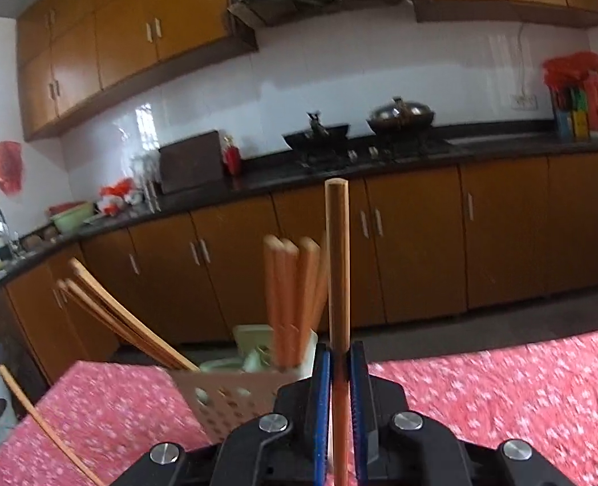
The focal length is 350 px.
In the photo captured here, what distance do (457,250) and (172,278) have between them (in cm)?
132.4

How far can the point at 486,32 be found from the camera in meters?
1.52

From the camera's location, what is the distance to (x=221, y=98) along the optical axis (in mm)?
1906

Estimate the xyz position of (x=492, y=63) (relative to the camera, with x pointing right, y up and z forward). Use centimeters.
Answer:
(104.0, 103.6, 157.0)

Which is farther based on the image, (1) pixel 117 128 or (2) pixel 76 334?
(1) pixel 117 128

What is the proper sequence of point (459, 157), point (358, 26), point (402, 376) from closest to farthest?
point (402, 376) < point (459, 157) < point (358, 26)

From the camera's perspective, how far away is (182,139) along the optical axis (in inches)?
77.31

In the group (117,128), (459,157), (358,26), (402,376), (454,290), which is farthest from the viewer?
(117,128)

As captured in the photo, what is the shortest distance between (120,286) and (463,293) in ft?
5.67

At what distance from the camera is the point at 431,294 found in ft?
4.82

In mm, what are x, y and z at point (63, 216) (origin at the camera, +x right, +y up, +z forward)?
(-1550, 194, 1924)

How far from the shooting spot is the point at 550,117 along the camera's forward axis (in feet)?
5.18

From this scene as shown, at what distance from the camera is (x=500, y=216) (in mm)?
1295

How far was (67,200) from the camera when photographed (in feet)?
7.29

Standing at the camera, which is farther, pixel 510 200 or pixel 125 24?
pixel 125 24

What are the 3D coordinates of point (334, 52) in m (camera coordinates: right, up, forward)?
(0.164, 1.042, 1.724)

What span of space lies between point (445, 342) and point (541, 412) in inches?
46.30

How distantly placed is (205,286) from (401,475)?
1646mm

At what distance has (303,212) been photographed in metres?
1.44

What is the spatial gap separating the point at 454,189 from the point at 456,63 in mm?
873

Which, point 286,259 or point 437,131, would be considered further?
point 437,131

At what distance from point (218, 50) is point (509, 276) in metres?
1.80

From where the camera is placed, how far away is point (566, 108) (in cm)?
143.2
